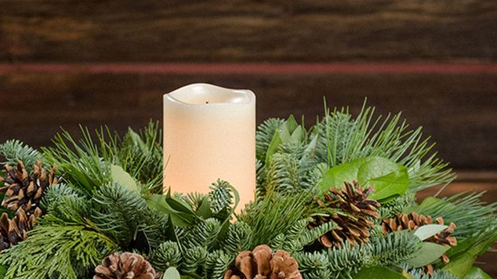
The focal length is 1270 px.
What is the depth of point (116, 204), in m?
0.975
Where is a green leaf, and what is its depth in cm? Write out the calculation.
Position in the image: (368, 175)
Edge pixels: (324, 175), (408, 178)
Size in pixels = sqrt((408 - 324)^2 + (178 - 175)^2) = 84 px
Physical size ≈ 7.2 cm
Depth = focal length * physical size / size in pixels = 1270 * 7.2 / 84 = 108.9 cm
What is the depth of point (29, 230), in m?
0.992
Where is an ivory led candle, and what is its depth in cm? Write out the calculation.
Position in the image: (210, 139)
Edge pixels: (197, 83), (237, 208)
Size in pixels = sqrt((237 - 197)^2 + (208 - 83)^2) = 131 px
Physical size ≈ 11.2 cm
Depth = focal length * physical size / size in pixels = 1270 * 11.2 / 131 = 108.6 cm
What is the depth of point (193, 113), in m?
1.062
